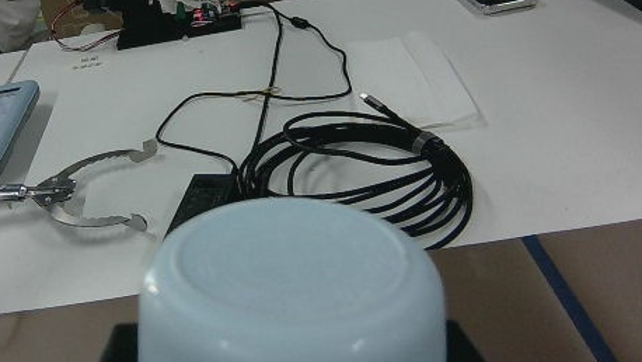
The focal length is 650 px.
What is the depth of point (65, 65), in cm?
100.2
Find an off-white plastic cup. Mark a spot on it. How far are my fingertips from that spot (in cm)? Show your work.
Where the fingertips would meet: pixel (283, 352), depth: about 16.0 cm
Off-white plastic cup: pixel (293, 313), depth: about 10.7 cm
Ahead = object depth - fingertip depth = 10.7 - 16.0 = -5.3 cm
Right of the fingertips: about -0.2 cm
Down from the fingertips: about -2.6 cm
Straight-line distance = sqrt(ahead^2 + right^2 + down^2) = sqrt((-5.3)^2 + (-0.2)^2 + (-2.6)^2) = 5.9 cm
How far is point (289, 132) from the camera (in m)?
0.701
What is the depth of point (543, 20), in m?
0.857
